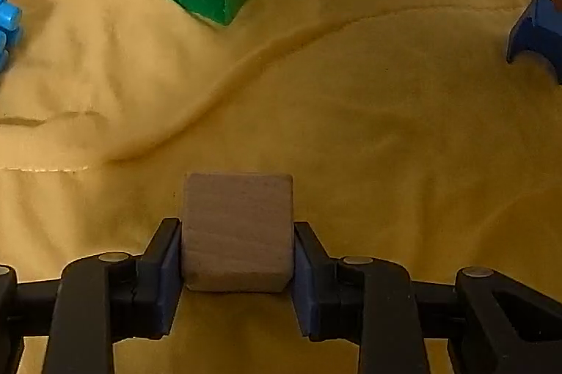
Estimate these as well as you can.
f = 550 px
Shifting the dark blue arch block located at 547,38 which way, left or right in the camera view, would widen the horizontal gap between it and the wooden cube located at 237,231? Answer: Right.
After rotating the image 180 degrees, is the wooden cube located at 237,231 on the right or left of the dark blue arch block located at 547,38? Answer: Right.
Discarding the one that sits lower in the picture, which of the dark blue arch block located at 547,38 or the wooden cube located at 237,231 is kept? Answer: The dark blue arch block.
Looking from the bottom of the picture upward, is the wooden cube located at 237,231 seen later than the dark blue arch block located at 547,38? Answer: No.
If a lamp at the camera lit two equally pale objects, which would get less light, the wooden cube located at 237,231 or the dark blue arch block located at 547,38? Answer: The dark blue arch block.
